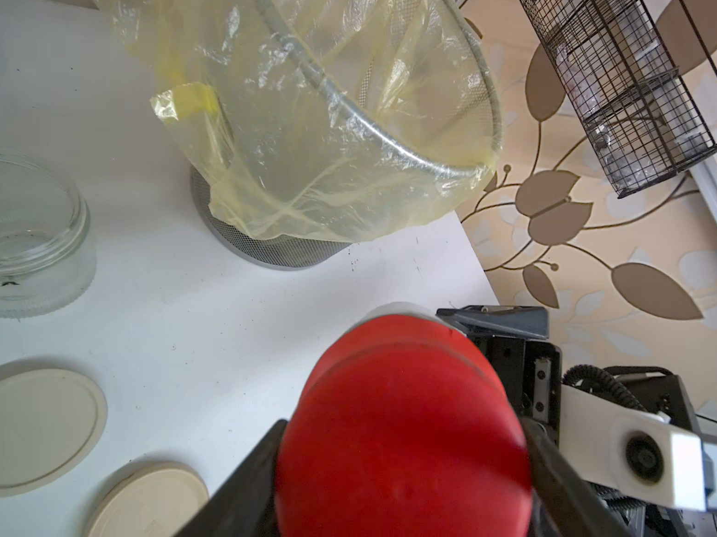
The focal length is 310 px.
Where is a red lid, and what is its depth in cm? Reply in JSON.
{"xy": [403, 453], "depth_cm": 7.1}
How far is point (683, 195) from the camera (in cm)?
52.2
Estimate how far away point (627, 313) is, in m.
0.620
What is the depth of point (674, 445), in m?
0.131
